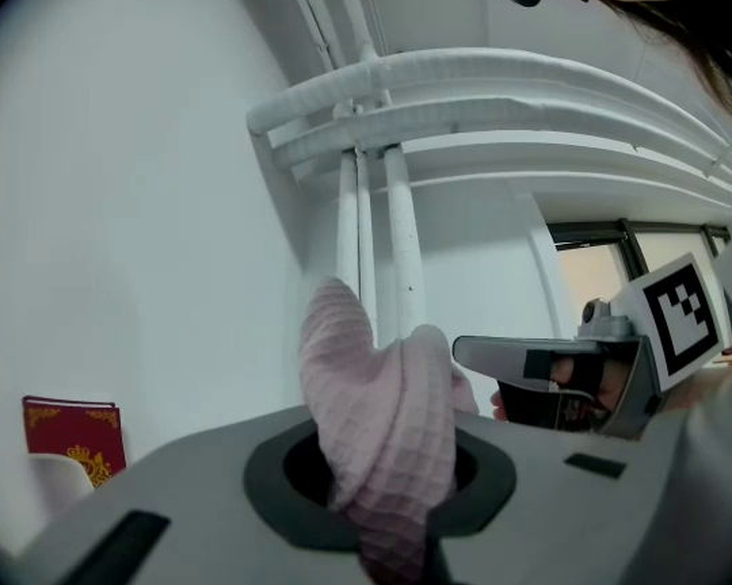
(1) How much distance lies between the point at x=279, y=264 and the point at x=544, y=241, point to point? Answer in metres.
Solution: Close to 1.107 metres.
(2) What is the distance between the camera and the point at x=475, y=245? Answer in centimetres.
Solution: Somewhere near 79.2 centimetres.
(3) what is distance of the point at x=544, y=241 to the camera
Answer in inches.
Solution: Approximately 26.8 inches.
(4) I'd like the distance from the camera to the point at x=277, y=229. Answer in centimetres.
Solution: Its depth is about 79.9 centimetres.
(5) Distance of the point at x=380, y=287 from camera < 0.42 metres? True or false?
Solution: False.
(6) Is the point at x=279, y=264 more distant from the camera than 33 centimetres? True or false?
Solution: True.
